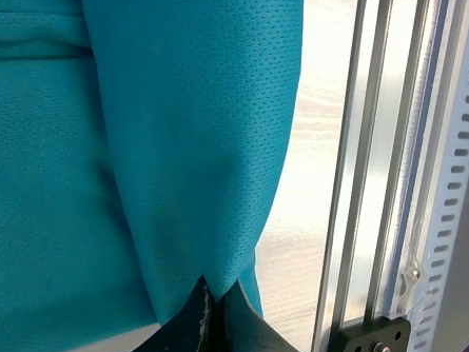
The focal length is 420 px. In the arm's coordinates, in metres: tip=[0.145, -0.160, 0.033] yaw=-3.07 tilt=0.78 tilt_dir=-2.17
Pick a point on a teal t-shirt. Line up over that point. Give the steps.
Teal t-shirt: pixel (4, 169)
Going straight down, the gripper lands at: (182, 262)
Gap right in the image ≈ -0.061 m
Gap up in the image ≈ 0.043 m
Image right, in the arm's axes = (cos(yaw), sin(yaw)) = (cos(-3.07), sin(-3.07)) = (-0.997, -0.072)
Image up, in the arm's axes = (-sin(yaw), cos(yaw)) = (0.072, -0.997)
Move = gap right × image right + gap up × image up = -0.061 × (-0.997, -0.072) + 0.043 × (0.072, -0.997) = (0.064, -0.038) m
Goal = tip + move = (0.145, -0.160) + (0.064, -0.038) = (0.209, -0.198) m
Length of the move = √(0.064² + (-0.038)²) = 0.074 m
Lined up before moving (within 0.02 m)? 0.074 ≥ 0.02, so no
